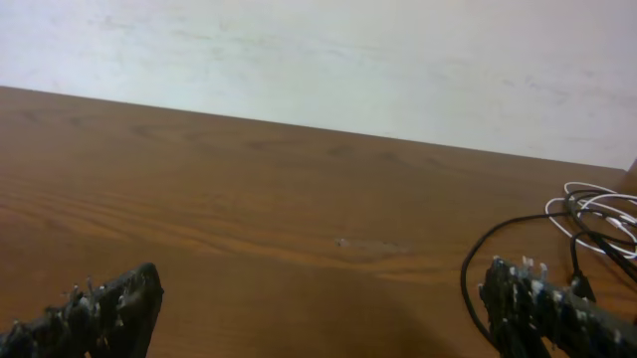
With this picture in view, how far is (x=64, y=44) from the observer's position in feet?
1.930

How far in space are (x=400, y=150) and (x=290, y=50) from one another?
0.261m

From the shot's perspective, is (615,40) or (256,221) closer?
(256,221)

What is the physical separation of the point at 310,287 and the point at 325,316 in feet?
0.107

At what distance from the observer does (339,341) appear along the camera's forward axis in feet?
0.854

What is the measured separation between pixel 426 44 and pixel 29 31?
706 mm

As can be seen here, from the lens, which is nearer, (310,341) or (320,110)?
(310,341)

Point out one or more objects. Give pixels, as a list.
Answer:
- cables (587, 215)

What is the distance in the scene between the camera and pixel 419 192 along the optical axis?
0.463 m

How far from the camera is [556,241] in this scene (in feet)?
1.315

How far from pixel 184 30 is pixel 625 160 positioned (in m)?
0.836

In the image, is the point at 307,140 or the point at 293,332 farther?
the point at 307,140

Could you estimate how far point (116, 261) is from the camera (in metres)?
0.304

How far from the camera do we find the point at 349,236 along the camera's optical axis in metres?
0.370

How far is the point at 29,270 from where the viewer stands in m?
0.286

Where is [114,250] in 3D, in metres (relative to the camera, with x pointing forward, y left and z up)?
(0.316, 0.197, -0.072)

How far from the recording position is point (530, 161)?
1.947ft

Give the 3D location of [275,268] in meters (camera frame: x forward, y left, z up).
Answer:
(0.317, 0.039, -0.090)
